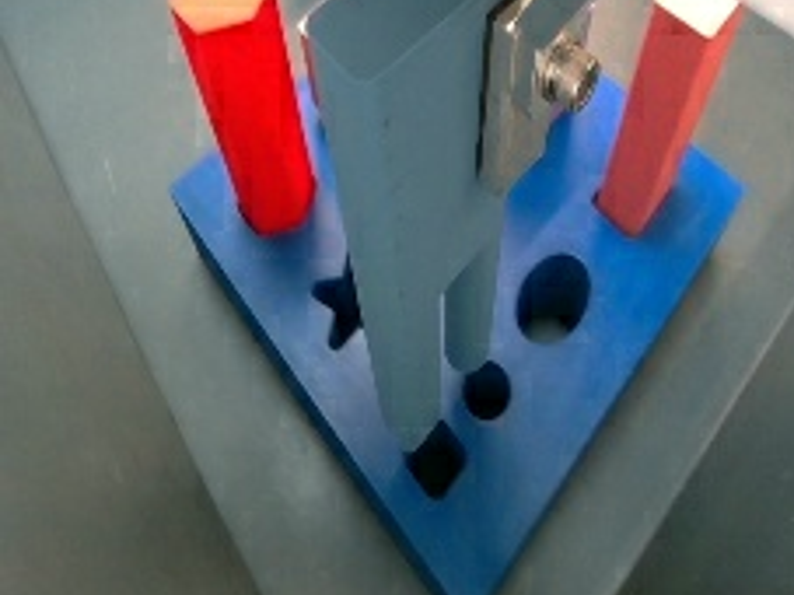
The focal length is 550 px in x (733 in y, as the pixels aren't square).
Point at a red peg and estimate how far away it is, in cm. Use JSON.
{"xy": [225, 8], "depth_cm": 21.3}
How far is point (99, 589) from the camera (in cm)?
21.2
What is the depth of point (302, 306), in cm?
27.1
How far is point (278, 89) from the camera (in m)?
0.241
